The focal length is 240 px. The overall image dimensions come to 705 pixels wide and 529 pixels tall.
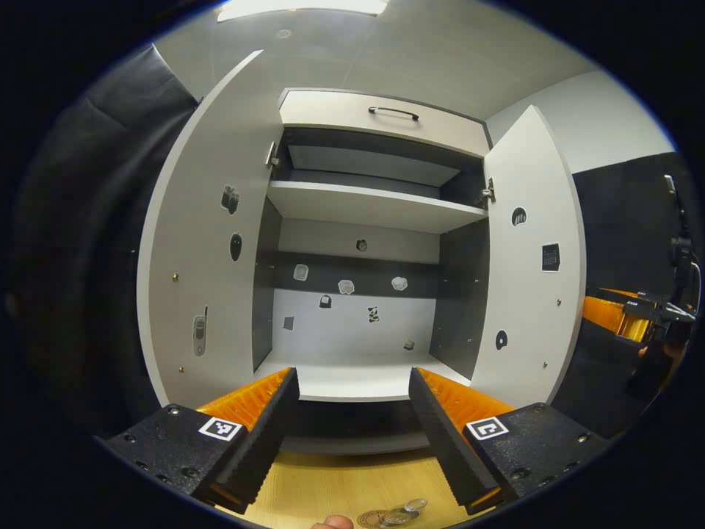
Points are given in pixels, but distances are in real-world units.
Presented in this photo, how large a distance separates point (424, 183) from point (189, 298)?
0.71m

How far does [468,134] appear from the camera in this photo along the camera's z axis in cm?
44.5

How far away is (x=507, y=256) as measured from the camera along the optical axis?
0.38 metres

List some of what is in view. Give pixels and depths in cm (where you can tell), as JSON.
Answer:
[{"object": "wooden tabletop", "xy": [341, 488]}, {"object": "round coaster", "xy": [370, 519]}, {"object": "clear bottle", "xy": [399, 514]}, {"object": "cabinet", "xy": [363, 286], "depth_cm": 66.5}]

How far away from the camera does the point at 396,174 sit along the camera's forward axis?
64.1cm

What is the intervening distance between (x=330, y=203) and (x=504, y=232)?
379 mm

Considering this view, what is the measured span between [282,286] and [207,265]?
44.5 cm

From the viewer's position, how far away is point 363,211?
55.5 centimetres

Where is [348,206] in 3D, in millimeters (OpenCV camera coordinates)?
(-9, -151, 526)

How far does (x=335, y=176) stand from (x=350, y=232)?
0.669 ft

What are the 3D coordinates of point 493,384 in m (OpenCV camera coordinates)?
(0.262, 0.251, 0.322)

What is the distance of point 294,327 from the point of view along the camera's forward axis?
2.088ft

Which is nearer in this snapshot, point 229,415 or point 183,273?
point 229,415

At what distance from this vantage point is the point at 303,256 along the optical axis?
0.66 m

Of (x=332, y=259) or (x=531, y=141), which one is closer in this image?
(x=531, y=141)

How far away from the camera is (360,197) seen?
1.513 feet

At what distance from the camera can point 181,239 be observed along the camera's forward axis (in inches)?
6.14

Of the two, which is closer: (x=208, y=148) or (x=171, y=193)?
(x=171, y=193)
